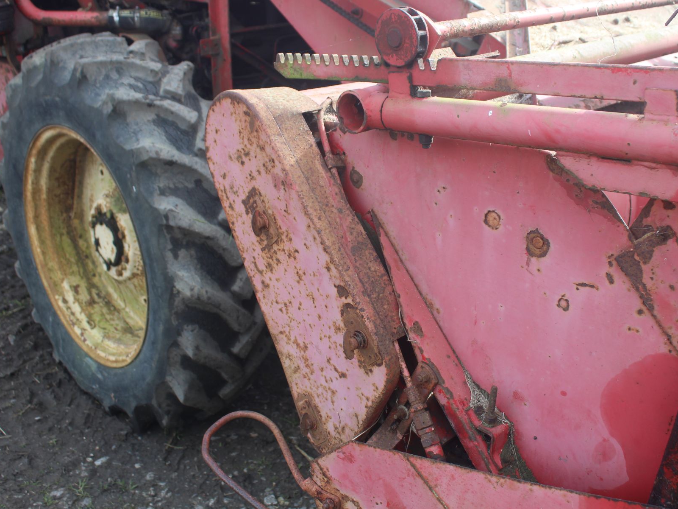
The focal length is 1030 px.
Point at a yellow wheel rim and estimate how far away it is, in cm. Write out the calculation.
Location: (85, 246)
Endpoints: (48, 127), (121, 367)
Apparent size = sqrt((121 - 48)^2 + (367 - 127)^2) = 251 px
Actual size ≈ 81.6 cm
Depth = focal length * actual size / apparent size = 1030 * 81.6 / 251 = 334.9 cm
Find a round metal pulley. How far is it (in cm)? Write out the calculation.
Location: (401, 36)
Endpoints: (400, 65), (402, 7)
Apparent size = sqrt((402 - 400)^2 + (65 - 7)^2) = 58 px
Actual size ≈ 11.3 cm
Depth = focal length * actual size / apparent size = 1030 * 11.3 / 58 = 200.7 cm
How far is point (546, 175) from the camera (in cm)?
196.9
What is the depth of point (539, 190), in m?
1.99
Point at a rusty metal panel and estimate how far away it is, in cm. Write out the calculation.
Location: (306, 262)
Endpoints: (245, 91), (362, 431)
Apparent size = sqrt((362 - 245)^2 + (431 - 91)^2) = 360 px
Actual size ≈ 80.0 cm
Depth = focal length * actual size / apparent size = 1030 * 80.0 / 360 = 228.9 cm
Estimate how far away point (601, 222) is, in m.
1.93
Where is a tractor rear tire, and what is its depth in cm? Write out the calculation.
Location: (125, 230)
Endpoints: (67, 41), (184, 412)
Apparent size = sqrt((184 - 67)^2 + (412 - 41)^2) = 389 px
Actual size ≈ 112.2 cm
Depth = focal length * actual size / apparent size = 1030 * 112.2 / 389 = 297.1 cm
